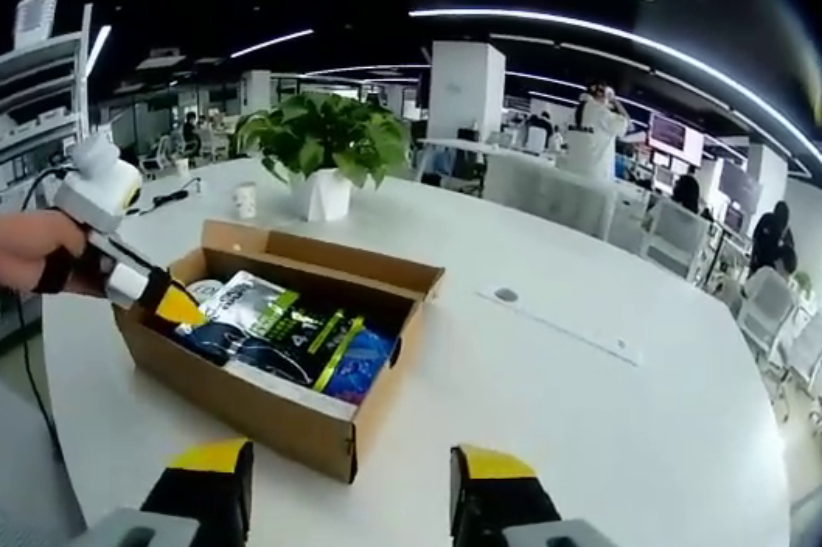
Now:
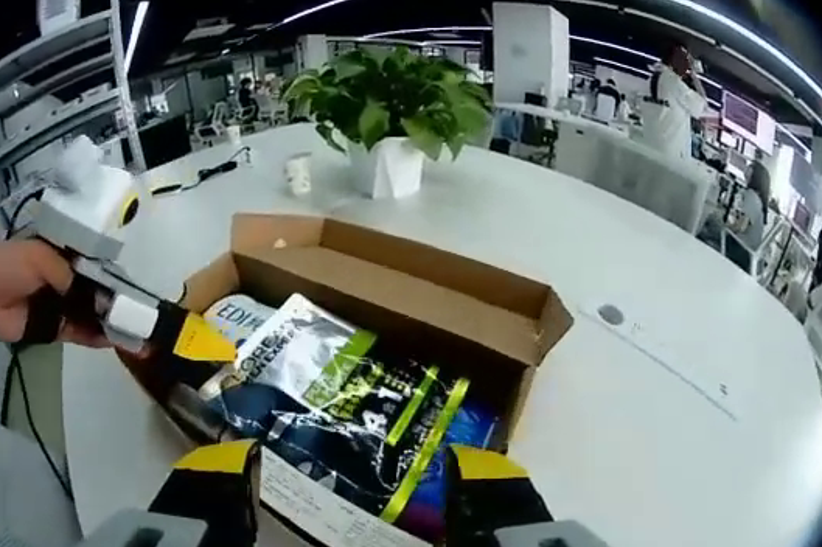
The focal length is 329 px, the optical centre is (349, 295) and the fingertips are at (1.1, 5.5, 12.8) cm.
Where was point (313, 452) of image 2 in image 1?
[257, 360]
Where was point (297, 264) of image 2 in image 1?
[251, 255]
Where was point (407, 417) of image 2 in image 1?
[321, 338]
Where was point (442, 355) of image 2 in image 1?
[352, 304]
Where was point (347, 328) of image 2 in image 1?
[279, 290]
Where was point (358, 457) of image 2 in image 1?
[288, 362]
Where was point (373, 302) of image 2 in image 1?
[304, 270]
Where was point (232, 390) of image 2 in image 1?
[199, 328]
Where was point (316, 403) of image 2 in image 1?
[258, 332]
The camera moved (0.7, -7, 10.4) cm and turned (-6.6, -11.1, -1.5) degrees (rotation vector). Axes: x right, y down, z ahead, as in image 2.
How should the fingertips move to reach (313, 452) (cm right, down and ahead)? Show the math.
In image 1: (257, 360)
Lens distortion: too large to triangulate
Depth by eye ≈ 17.8 cm
Right of the camera ≈ -2.2 cm
Down from the camera ≈ 9.4 cm
From the fingertips = (right, down, depth) − fingertips = (-2.2, 9.4, 17.8) − (1.1, 5.5, 12.8) = (-3.3, 3.9, 5.0) cm
Between the fingers? no
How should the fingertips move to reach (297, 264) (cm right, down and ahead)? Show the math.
In image 1: (251, 255)
Lens distortion: small
Without the rotation = (251, 255) rotated by (6.6, 11.1, 1.5) degrees = (318, 216)
Parallax in y = 216 − 264 = -48 px
Pixels from centre = 216 − 295 = -79 px
Depth = (focal length × move down − pixels from centre × move ahead) / parallax = (329 × (-7) − (-79) × 10.4) / (-48) = (-2303 − (-821.6)) / (-48) = -1481.4 / (-48) = 30.9 cm
Right of the camera = (x − centre x) × depth / focal length = (297 − 349) × 30.9 / 329 = -4.9 cm
Down from the camera = (y − centre y) × depth / focal length = (264 − 295) × 30.9 / 329 = -2.9 cm
From the fingertips = (right, down, depth) − fingertips = (-4.9, -2.9, 30.9) − (1.1, 5.5, 12.8) = (-6.0, -8.4, 18.1) cm
Between the fingers? no
